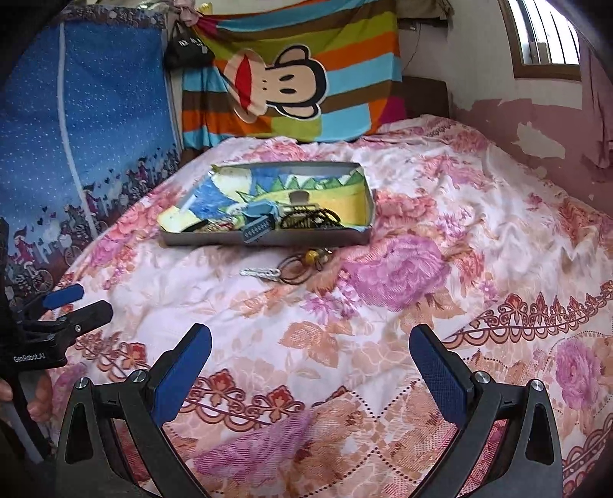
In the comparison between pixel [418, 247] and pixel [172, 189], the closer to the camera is pixel [418, 247].
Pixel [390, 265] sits 10.5 inches from the camera.
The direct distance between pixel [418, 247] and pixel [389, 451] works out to 9.6 inches.
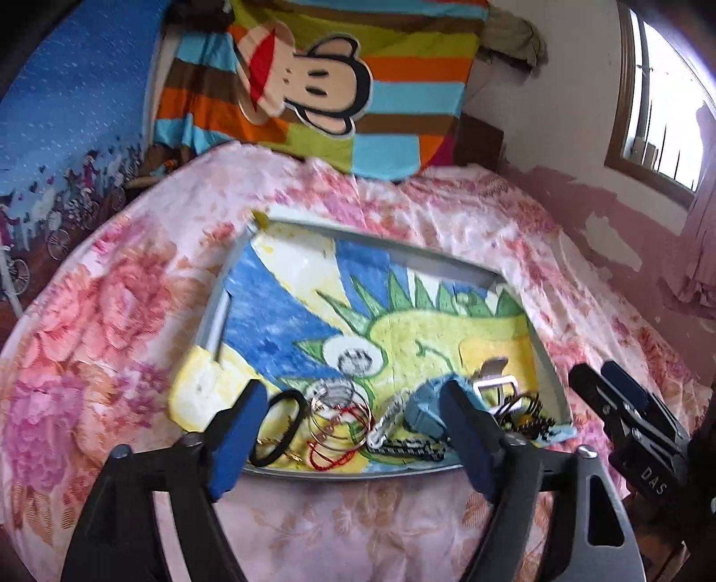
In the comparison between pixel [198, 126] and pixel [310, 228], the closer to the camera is pixel [310, 228].
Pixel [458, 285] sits 13.8 inches from the camera.
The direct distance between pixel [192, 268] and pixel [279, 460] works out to 8.2 inches.
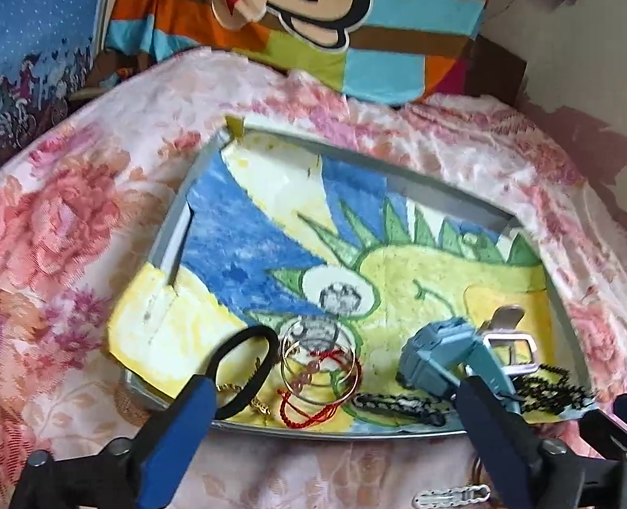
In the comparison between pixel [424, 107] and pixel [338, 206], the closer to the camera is pixel [338, 206].
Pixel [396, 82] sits 40.3 inches from the camera.
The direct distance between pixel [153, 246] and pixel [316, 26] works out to 47.3 inches.
